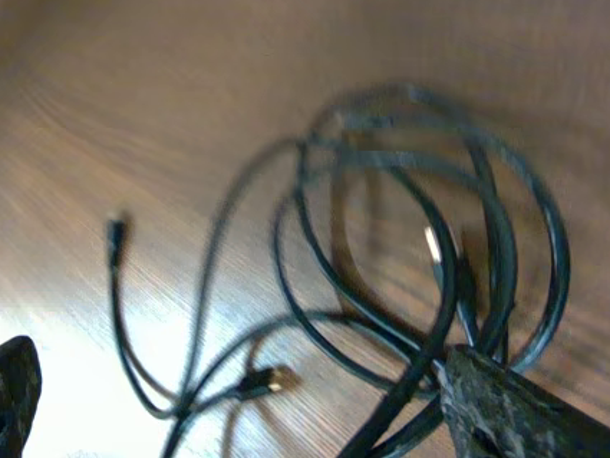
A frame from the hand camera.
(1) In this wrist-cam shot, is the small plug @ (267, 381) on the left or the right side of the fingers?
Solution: Right
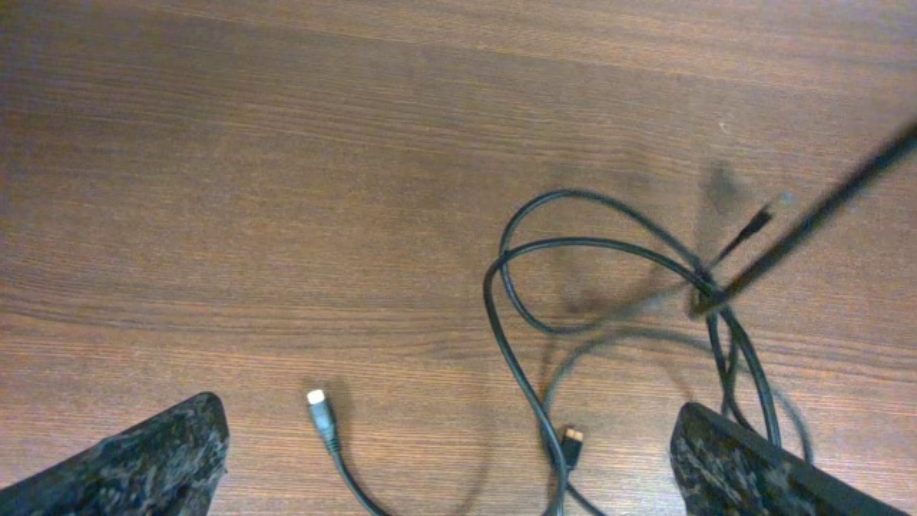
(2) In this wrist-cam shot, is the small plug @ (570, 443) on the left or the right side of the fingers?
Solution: Right
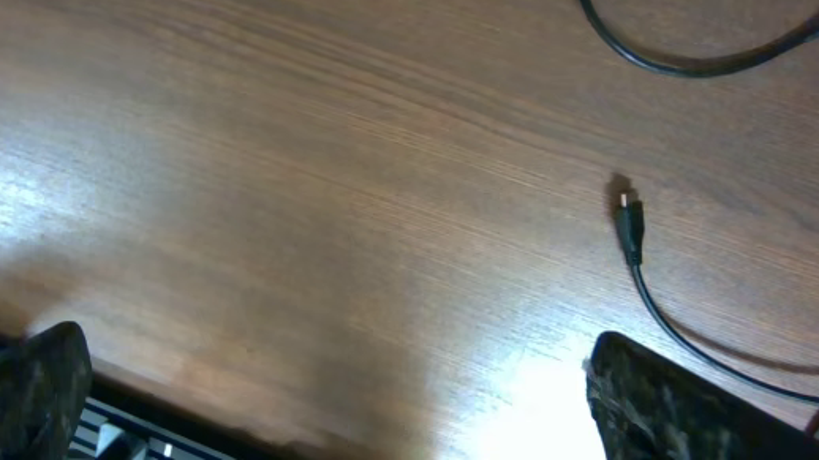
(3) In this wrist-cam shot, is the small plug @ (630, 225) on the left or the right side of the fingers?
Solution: Right
